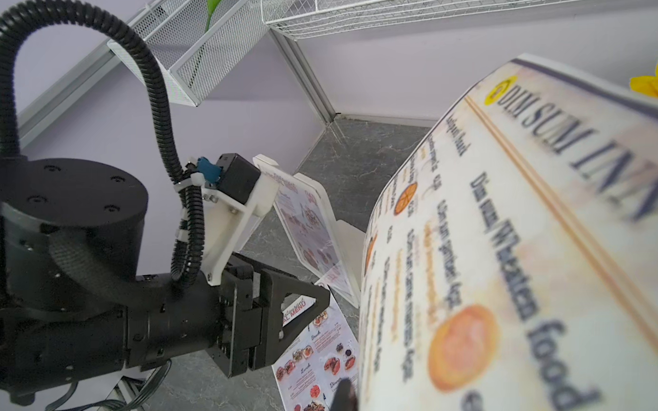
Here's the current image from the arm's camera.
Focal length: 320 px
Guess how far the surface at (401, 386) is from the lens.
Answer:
around 6.7 cm
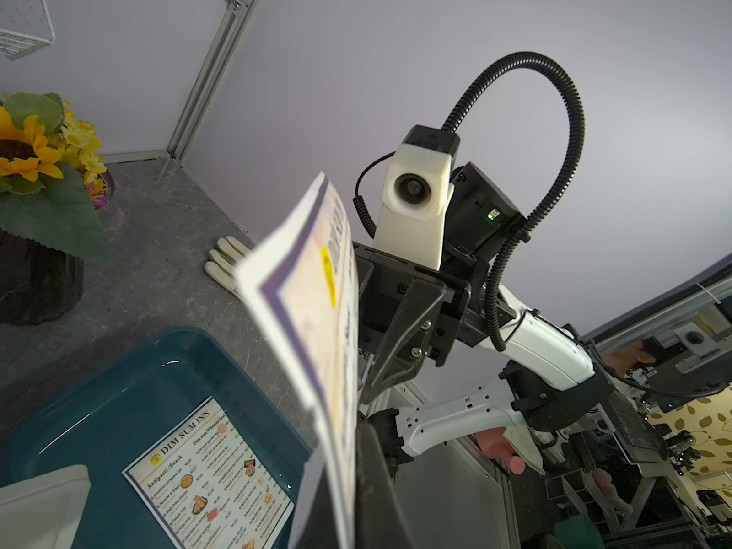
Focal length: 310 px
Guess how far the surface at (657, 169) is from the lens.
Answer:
around 59.7 cm
